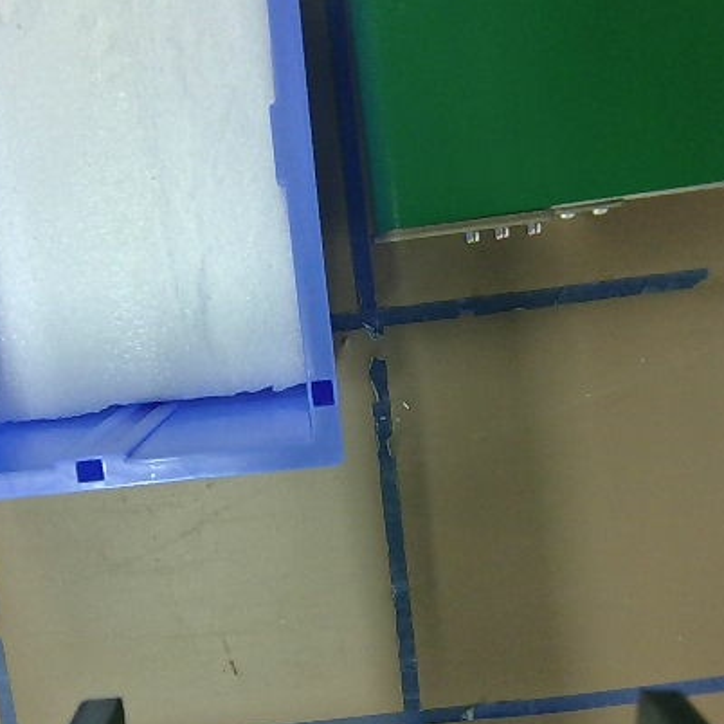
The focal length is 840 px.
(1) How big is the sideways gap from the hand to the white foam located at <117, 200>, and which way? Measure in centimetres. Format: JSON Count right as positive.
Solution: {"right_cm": -10.6}
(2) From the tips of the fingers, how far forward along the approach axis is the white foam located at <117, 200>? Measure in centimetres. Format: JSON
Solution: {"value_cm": 25.5}
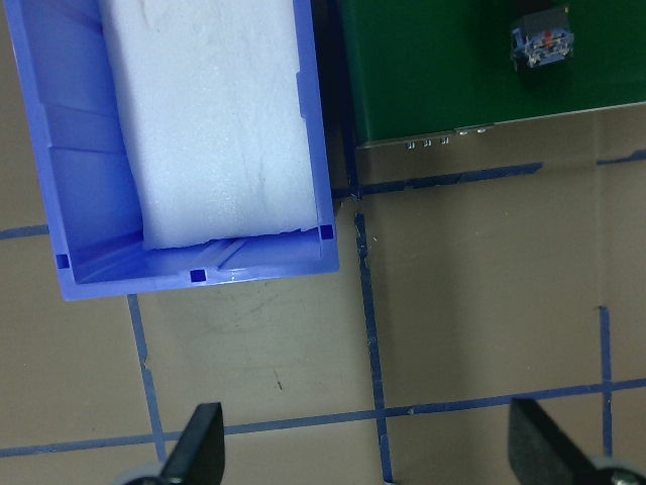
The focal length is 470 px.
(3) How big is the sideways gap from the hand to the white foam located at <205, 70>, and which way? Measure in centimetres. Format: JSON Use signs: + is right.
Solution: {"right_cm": -11.6}
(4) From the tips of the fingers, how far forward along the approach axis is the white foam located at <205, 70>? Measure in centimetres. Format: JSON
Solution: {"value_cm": 25.6}
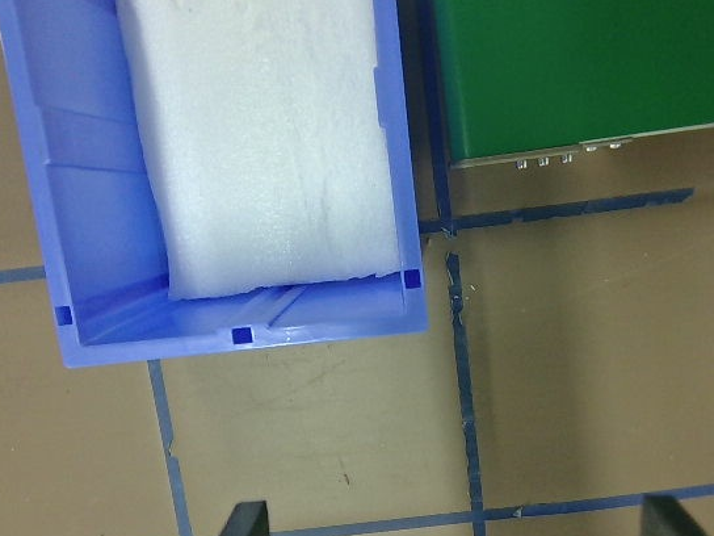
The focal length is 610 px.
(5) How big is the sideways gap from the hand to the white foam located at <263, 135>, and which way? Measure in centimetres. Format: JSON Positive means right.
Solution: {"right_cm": -10.6}
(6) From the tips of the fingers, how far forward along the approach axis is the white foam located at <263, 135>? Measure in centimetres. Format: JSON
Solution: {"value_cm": 25.4}
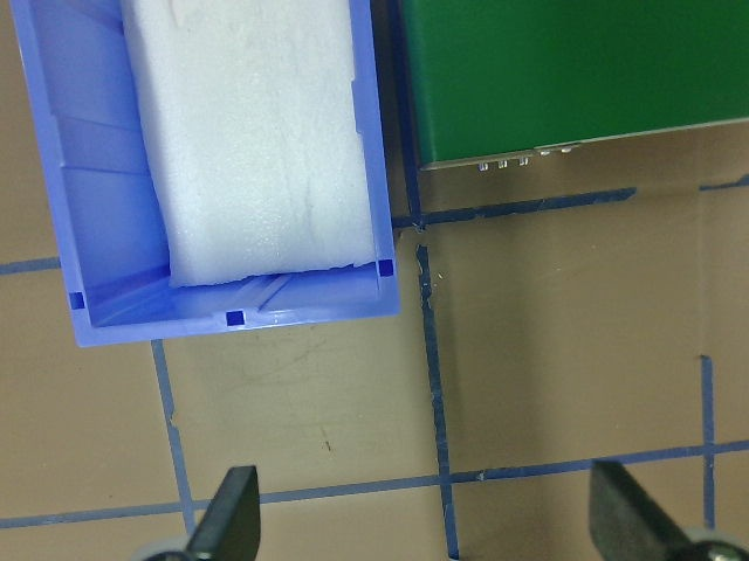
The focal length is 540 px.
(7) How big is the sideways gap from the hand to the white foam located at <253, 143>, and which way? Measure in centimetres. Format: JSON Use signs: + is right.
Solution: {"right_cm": -10.6}
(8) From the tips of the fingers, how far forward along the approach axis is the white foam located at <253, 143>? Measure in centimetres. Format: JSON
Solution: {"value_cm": 25.6}
